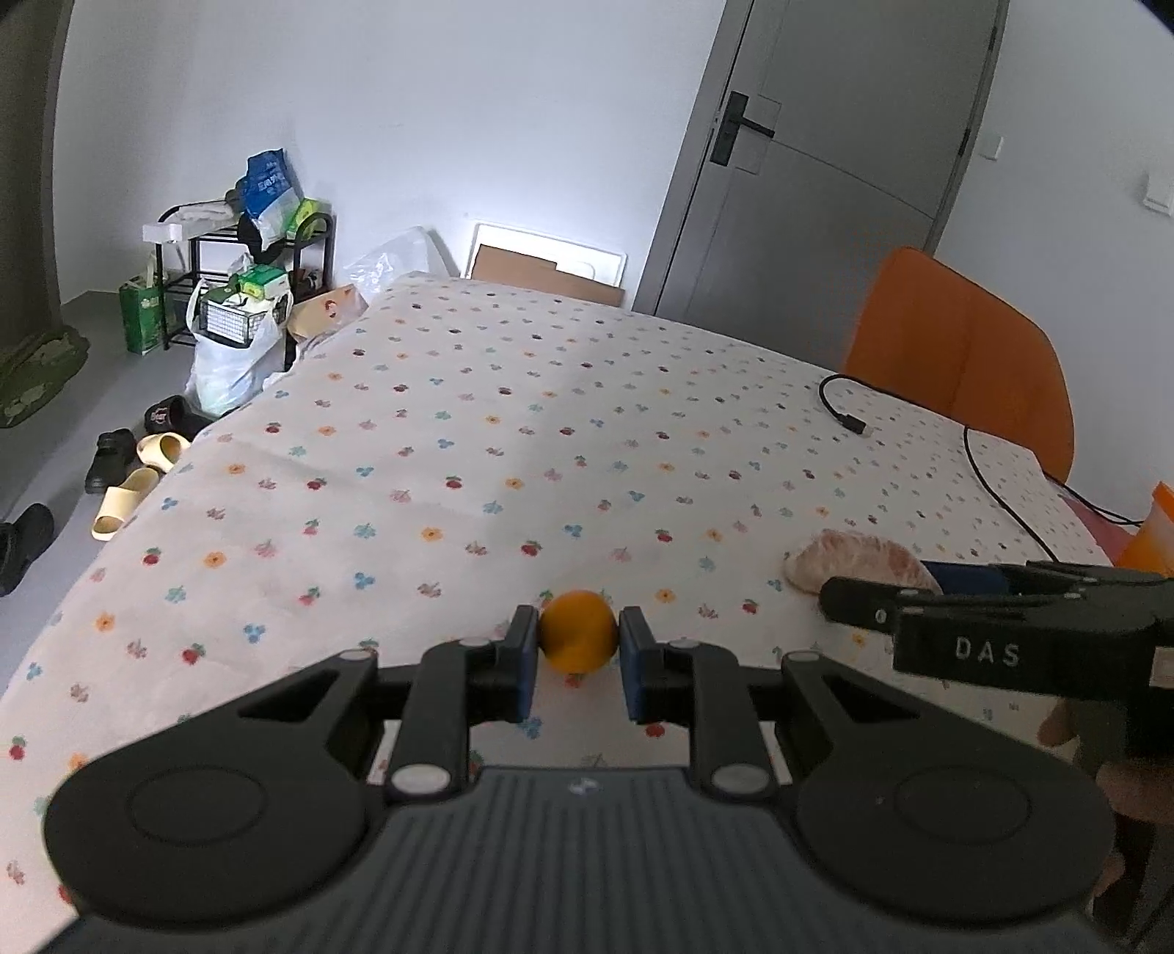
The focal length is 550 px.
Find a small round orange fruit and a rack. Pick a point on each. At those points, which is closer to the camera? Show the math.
Small round orange fruit: at (577, 627), depth ≈ 14.8 cm
Rack: at (307, 236), depth ≈ 139.0 cm
Depths: 14.8 < 139.0
Closer to the camera: small round orange fruit
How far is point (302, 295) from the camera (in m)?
1.465
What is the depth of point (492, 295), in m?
0.415
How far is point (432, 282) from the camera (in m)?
0.417
